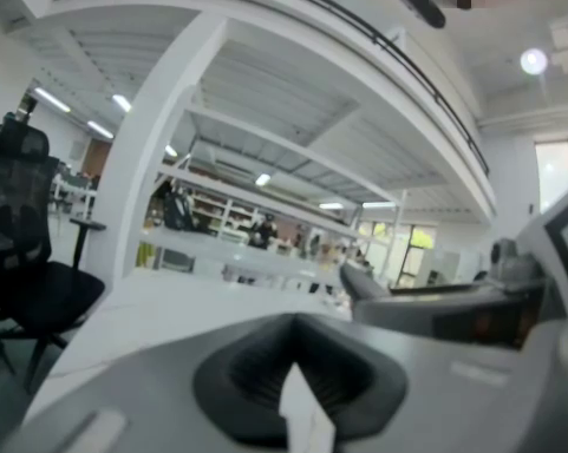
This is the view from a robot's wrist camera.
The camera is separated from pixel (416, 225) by 173 inches.
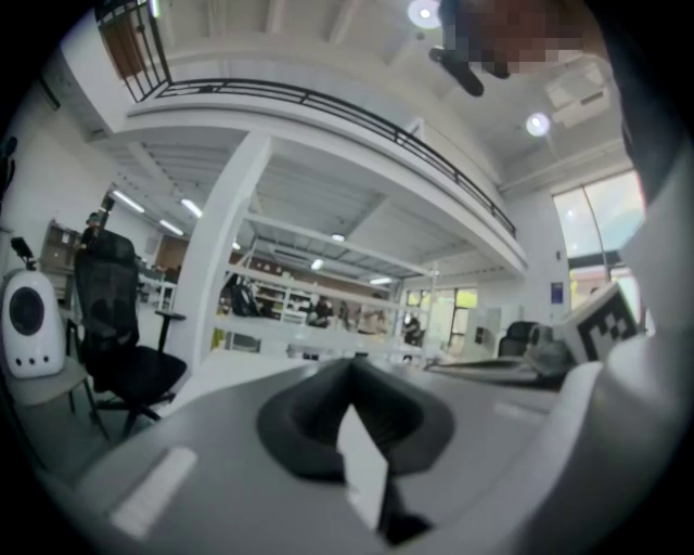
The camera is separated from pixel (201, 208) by 114 inches.
